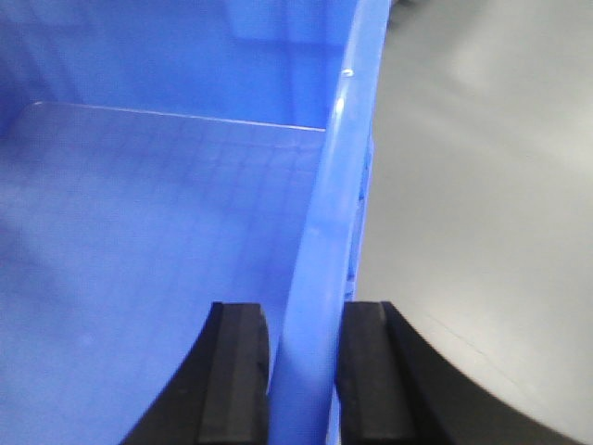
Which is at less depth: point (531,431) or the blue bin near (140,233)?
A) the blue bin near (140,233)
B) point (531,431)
B
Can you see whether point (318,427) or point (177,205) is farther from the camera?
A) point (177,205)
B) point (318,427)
A
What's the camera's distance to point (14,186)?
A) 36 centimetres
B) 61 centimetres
A
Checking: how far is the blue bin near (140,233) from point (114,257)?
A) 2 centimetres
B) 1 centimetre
A
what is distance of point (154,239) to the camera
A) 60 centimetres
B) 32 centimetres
B
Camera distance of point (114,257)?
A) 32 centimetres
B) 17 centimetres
A
